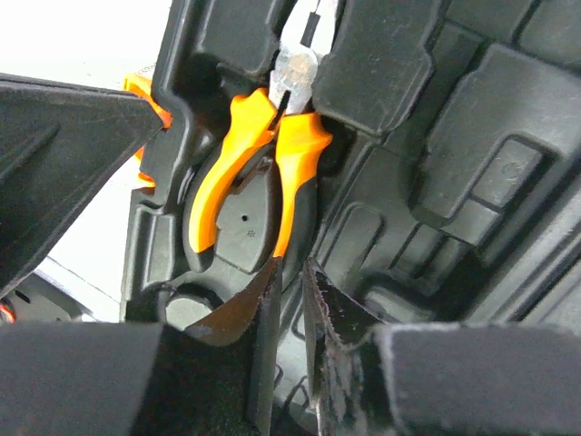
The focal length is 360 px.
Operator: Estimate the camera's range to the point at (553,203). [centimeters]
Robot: I'd estimate 11.0 centimeters.
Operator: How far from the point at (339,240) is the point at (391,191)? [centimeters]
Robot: Close to 3.1 centimeters.
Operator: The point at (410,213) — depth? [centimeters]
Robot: The point at (410,213) sits about 14.2 centimeters away.
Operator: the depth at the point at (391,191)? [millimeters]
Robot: Approximately 141 millimeters.
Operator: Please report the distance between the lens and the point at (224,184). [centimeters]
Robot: Somewhere near 14.7 centimeters.
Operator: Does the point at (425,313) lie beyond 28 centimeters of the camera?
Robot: no
